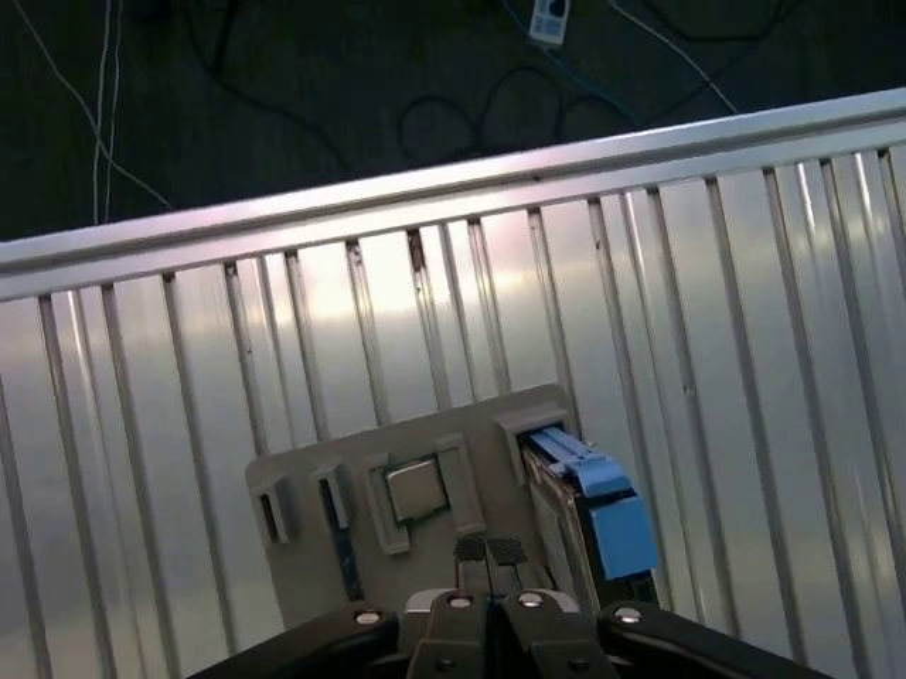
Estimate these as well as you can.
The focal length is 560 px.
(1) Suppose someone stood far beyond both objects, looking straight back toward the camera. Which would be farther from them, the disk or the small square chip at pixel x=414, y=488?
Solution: The disk.
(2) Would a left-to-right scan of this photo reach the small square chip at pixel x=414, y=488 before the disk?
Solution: Yes.
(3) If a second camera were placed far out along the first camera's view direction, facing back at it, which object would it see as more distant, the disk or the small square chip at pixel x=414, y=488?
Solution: The disk.
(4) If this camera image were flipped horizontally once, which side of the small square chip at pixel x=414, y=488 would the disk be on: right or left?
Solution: Left.
